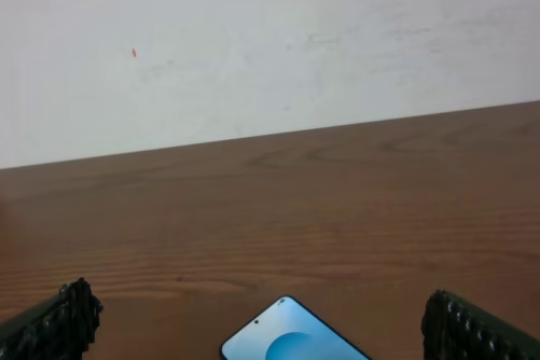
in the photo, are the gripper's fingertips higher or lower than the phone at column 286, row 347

In the photo, the gripper's fingertips appear higher than the phone at column 286, row 347.

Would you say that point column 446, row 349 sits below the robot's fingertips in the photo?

Yes.

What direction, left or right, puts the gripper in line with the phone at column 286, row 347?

The phone at column 286, row 347? right.

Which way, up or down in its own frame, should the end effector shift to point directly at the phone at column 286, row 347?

Shift down.

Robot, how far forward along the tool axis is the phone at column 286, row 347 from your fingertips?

Approximately 0.107 metres.

